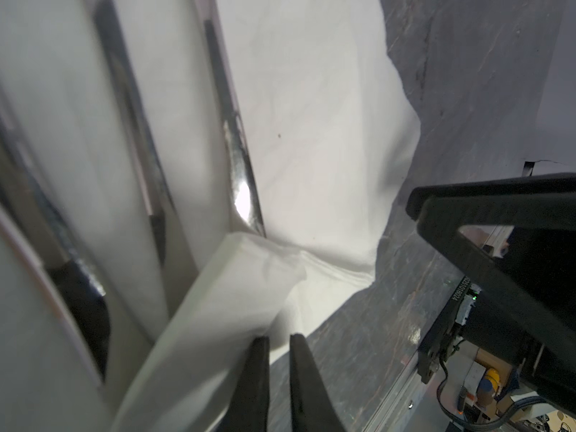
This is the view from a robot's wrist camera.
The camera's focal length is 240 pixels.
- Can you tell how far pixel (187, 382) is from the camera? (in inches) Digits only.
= 2.8
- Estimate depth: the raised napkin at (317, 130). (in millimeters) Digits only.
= 85
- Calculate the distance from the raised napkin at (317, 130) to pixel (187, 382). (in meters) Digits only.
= 0.086
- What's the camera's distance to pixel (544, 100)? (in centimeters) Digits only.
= 37.2
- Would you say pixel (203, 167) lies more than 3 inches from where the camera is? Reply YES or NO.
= NO
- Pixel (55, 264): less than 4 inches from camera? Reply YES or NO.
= YES
